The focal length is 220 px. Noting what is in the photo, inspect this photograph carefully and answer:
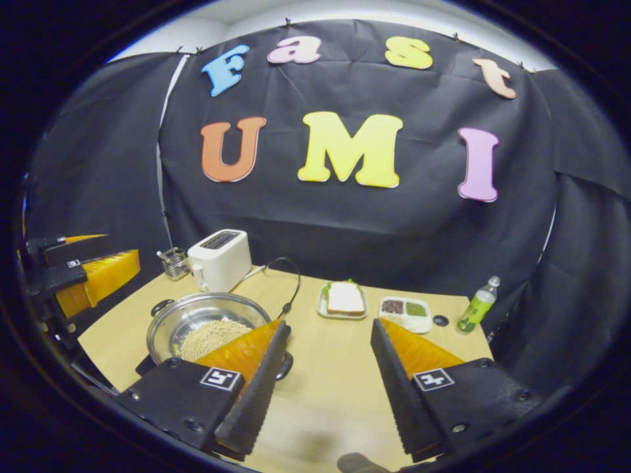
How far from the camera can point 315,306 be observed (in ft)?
1.978

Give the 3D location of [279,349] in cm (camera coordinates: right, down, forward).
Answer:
(-2.4, 8.1, 11.4)

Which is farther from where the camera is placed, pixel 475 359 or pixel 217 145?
pixel 217 145

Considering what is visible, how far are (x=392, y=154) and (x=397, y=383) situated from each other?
0.725 m

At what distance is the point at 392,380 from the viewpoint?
7.5cm

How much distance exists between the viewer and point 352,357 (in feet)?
1.370

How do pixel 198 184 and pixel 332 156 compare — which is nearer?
pixel 332 156

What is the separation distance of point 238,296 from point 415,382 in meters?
0.463

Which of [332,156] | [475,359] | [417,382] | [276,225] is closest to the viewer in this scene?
[417,382]

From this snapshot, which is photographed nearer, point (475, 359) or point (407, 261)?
point (475, 359)

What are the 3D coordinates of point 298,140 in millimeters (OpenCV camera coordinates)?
(-64, -392, 683)

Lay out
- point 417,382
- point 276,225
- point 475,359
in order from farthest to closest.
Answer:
point 276,225
point 475,359
point 417,382

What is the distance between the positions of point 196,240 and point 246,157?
0.517 m

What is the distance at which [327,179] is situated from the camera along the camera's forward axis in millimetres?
713

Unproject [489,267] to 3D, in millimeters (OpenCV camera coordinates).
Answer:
(720, 140, 648)

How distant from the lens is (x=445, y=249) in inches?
27.10

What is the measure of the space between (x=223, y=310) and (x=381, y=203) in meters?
0.614

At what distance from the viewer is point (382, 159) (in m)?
0.648

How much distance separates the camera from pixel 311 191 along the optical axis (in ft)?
2.419

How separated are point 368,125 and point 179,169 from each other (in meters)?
0.846

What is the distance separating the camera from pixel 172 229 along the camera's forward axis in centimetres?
93.8

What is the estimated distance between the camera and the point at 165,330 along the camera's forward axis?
32.8 centimetres

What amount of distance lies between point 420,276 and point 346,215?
41.2cm
